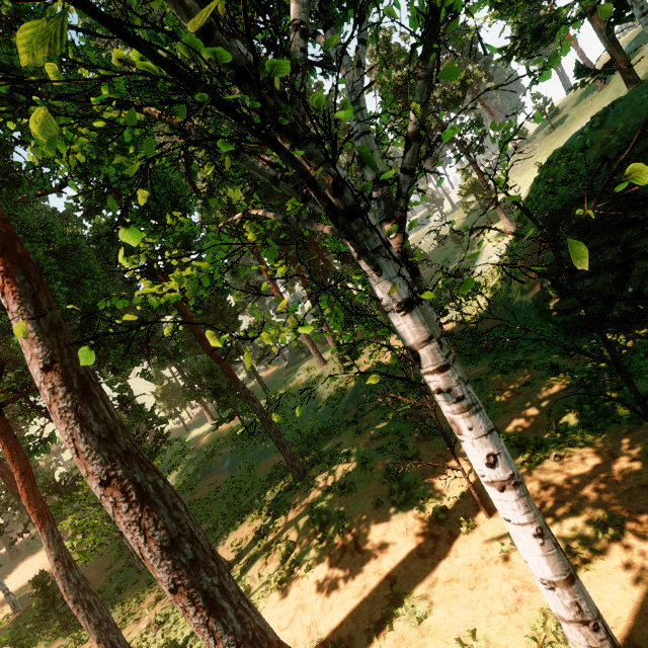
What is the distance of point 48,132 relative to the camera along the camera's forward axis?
2.29 meters

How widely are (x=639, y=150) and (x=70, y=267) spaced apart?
69.5 feet

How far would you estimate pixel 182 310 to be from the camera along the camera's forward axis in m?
16.9

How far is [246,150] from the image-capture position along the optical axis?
595 centimetres

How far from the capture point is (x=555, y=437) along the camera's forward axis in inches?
407

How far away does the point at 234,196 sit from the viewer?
376 inches

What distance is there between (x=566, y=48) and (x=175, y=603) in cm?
1208

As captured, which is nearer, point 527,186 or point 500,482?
point 500,482

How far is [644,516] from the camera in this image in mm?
6602

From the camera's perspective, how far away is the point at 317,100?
310 cm

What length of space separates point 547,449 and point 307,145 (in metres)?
11.1

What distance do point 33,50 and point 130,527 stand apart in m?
7.36

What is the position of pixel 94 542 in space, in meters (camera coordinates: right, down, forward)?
(-10.15, 9.65, 14.34)

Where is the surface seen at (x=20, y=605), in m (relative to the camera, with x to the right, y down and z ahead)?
(-21.64, 20.13, 23.12)

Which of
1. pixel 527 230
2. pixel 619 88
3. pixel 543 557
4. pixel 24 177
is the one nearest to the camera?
pixel 543 557

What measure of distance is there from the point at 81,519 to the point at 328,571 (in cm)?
1363

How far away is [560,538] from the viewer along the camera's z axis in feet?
24.1

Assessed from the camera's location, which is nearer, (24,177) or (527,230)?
(24,177)

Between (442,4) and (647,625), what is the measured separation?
8897 millimetres

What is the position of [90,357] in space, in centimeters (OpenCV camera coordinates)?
(-176, 26, 245)

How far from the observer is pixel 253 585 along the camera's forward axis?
437 inches

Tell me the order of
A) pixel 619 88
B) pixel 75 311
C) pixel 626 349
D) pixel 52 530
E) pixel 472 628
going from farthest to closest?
pixel 619 88
pixel 75 311
pixel 626 349
pixel 52 530
pixel 472 628
